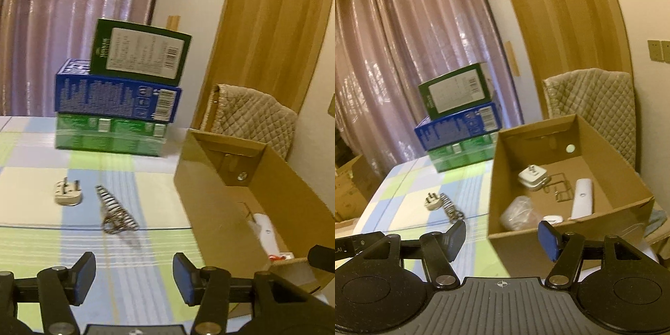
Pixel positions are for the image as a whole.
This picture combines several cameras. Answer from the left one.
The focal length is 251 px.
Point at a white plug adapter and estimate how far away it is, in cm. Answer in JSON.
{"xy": [69, 193], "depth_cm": 43.6}
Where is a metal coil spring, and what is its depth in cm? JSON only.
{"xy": [116, 212], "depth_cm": 39.0}
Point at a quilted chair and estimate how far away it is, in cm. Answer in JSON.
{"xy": [252, 117], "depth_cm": 78.4}
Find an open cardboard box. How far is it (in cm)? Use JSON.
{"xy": [305, 205], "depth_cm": 40.2}
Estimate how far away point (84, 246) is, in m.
0.377
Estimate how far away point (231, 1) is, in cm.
55.9
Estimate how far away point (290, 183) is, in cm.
44.7
